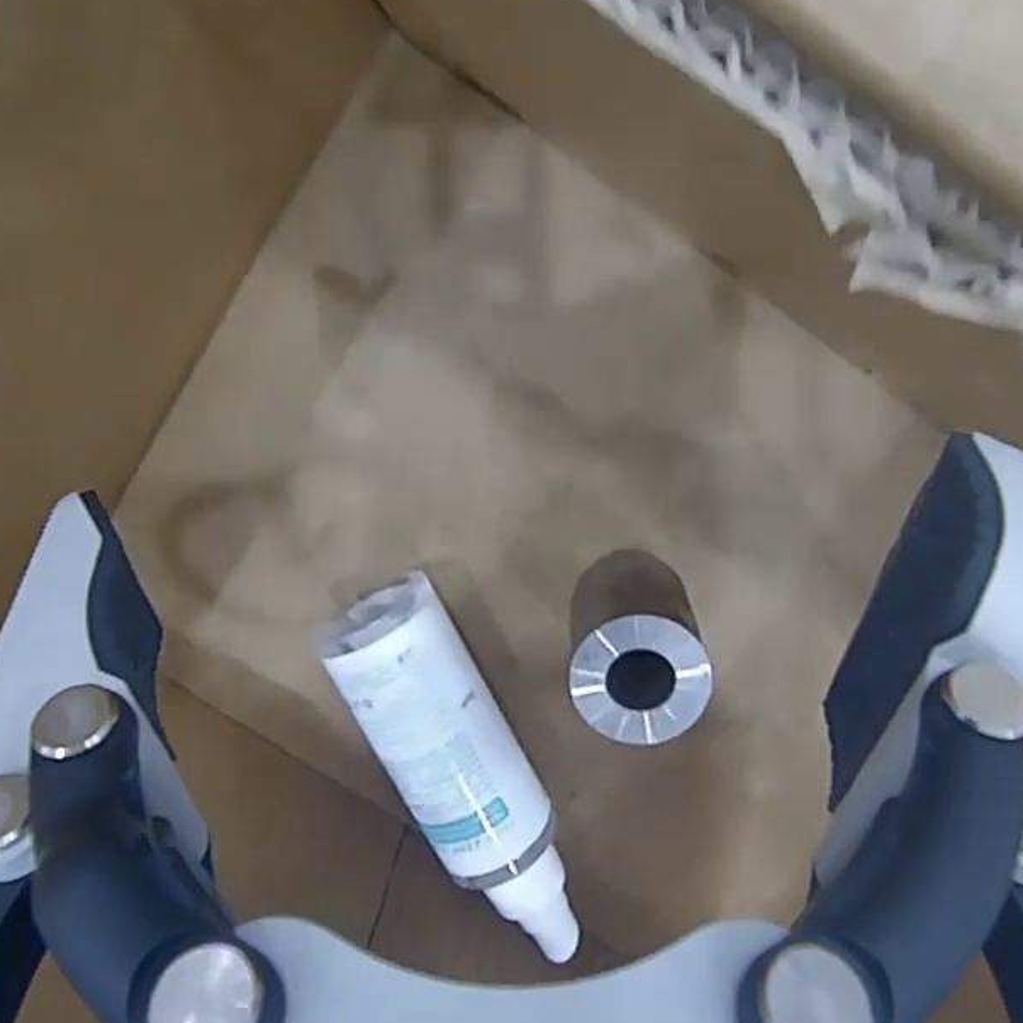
- What is the longest dimension of the white tube (m)? Answer in a sentence.
- My estimate is 0.137 m.
- What's the camera depth reading for the short metal cylinder at (637, 674) (m)? Answer in a sentence.
- The depth is 0.236 m.
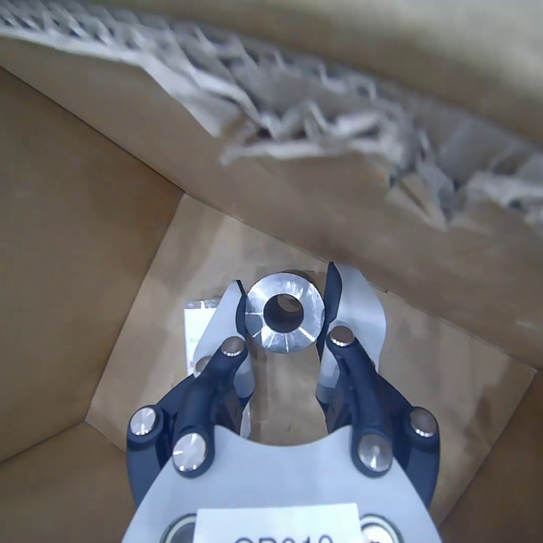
- What's the camera depth reading for the metal cylinder at (284, 317) (m)? Answer in a sentence.
- The depth is 0.123 m.
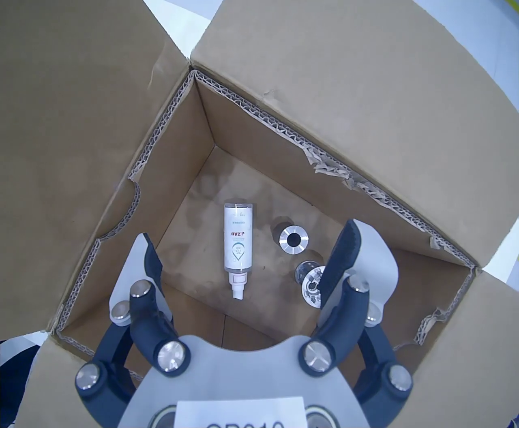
- What's the camera depth reading for the white bottle (m)? Answer in a sentence.
- The depth is 0.265 m.
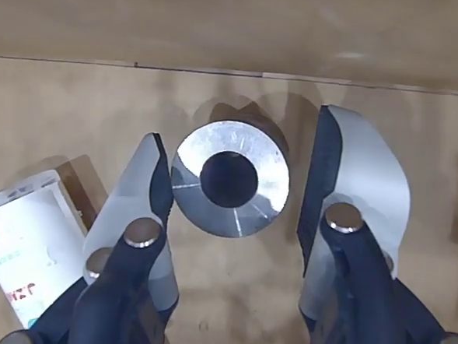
- What's the camera depth reading for the metal cylinder at (228, 170) (m)? Answer in a sentence.
- The depth is 0.114 m.
